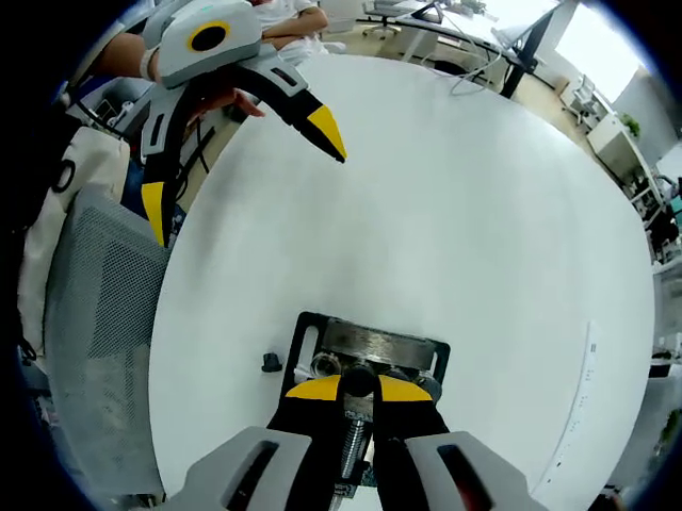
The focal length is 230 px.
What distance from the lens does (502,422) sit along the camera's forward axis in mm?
163

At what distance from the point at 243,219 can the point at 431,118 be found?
289 millimetres

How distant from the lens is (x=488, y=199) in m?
0.226

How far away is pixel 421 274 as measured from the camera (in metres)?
0.204

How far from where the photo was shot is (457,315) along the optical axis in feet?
0.636

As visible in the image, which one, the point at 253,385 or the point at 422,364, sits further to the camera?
the point at 253,385

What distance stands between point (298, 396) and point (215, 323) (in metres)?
0.161

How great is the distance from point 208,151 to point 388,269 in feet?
5.229

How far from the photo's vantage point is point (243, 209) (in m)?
0.220

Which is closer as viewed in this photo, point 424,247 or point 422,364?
point 422,364

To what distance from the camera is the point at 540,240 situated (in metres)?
0.215

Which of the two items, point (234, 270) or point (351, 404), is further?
point (234, 270)

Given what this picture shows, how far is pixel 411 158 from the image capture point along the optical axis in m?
0.238

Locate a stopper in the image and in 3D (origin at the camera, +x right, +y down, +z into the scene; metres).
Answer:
[357,380], at (0.003, 0.064, 0.117)

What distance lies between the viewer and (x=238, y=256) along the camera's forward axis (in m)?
0.207

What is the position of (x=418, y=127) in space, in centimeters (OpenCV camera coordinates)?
(9.0, -19.4, 25.4)

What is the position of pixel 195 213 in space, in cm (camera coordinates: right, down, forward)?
(-19.2, -6.8, 22.0)

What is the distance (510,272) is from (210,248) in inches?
12.99
